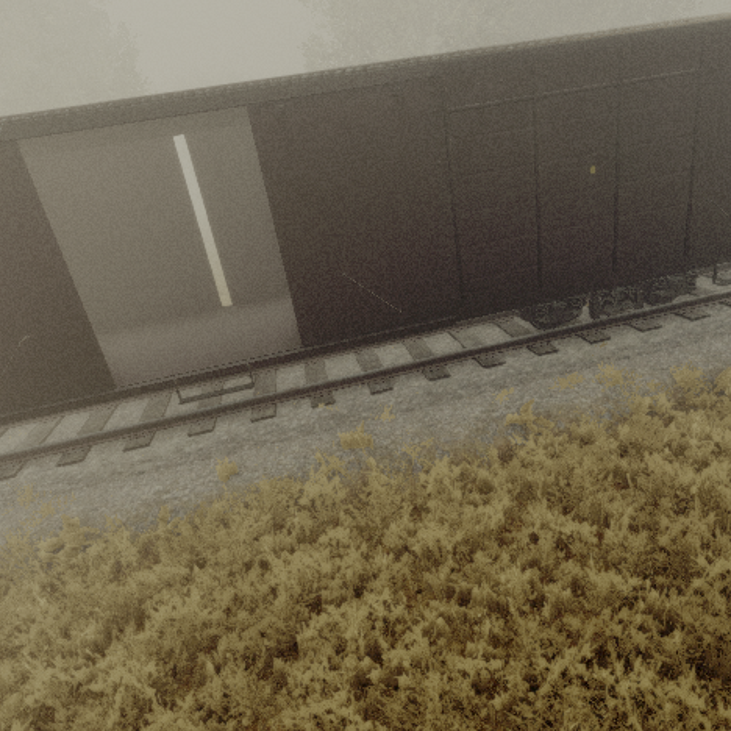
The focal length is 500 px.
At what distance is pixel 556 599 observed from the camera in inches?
198

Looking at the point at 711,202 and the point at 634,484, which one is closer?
the point at 634,484

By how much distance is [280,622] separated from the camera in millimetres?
4865

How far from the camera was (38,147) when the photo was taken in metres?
8.73

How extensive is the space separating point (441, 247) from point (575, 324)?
3.60 meters

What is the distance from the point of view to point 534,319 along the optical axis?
9.21 metres

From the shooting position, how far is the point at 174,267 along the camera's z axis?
401 inches

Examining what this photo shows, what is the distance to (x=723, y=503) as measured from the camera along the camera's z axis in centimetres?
533

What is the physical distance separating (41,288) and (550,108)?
7.43m

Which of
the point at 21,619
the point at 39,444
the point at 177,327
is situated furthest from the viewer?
the point at 177,327

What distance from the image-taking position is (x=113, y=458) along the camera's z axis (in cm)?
819

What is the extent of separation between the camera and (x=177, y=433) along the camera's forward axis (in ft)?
28.2

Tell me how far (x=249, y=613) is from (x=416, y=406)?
4.03 metres

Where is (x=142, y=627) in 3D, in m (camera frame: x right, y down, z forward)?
(-2.54, 3.00, 5.90)

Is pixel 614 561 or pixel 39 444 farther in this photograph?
pixel 39 444

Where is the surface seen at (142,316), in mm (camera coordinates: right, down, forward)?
(-4559, -1020, 10440)

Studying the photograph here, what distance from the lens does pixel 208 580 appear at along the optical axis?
581 cm

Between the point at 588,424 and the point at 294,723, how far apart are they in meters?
5.24

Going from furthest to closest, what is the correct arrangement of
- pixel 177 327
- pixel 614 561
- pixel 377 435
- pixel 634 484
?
1. pixel 177 327
2. pixel 377 435
3. pixel 634 484
4. pixel 614 561

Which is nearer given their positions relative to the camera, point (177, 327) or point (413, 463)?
point (413, 463)

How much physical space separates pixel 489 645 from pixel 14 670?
16.1 feet

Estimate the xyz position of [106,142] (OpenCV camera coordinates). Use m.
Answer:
(-4.61, -3.99, 9.05)

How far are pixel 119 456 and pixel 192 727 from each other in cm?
490
